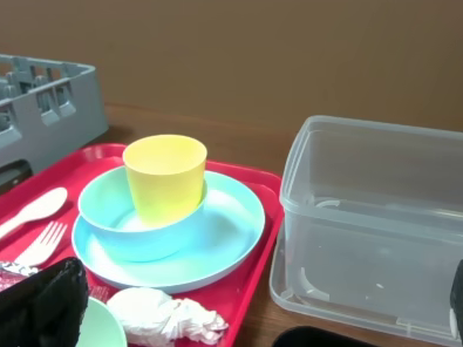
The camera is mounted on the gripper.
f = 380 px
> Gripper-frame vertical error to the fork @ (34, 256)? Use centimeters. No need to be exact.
For the arm to point straight at the fork @ (34, 256), its up/down shift in the gripper frame is 17 centimeters down.
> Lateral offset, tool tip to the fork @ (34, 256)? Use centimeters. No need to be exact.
In the left-right direction, the fork @ (34, 256) is displaced from the claw by 21 centimeters to the left.
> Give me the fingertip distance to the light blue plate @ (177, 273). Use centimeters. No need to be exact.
The light blue plate @ (177, 273) sits 27 centimeters from the gripper's fingertips.
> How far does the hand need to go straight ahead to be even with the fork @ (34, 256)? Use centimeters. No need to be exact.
Along the gripper's pointing direction, the fork @ (34, 256) lies ahead of the fingertips by 19 centimeters.
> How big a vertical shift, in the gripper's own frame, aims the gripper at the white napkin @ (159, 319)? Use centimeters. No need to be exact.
Viewed through the wrist-mounted camera, the white napkin @ (159, 319) is displaced vertically from the gripper's boresight by 15 centimeters down.
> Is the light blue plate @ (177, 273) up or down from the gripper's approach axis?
In the end effector's frame, pointing straight at the light blue plate @ (177, 273) requires the gripper to move down.
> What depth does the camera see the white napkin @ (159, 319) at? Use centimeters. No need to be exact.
The depth of the white napkin @ (159, 319) is 26 centimeters.
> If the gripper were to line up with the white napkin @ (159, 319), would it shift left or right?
From the hand's current position, the white napkin @ (159, 319) is to the left.
